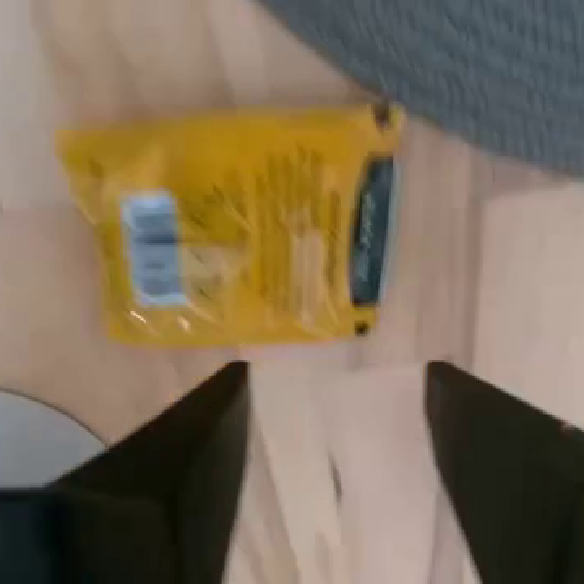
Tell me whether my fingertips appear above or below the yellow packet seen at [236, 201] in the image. Below
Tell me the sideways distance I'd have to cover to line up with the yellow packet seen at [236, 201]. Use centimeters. Left 2.3 centimeters
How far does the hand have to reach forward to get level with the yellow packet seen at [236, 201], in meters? 0.024 meters
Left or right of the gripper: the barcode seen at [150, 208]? Left
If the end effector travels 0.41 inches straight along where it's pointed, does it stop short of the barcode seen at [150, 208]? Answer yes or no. Yes
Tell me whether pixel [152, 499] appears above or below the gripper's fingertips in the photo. Below
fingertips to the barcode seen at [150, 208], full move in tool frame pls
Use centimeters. Left 4.3 centimeters / up 3.3 centimeters / forward 2.3 centimeters
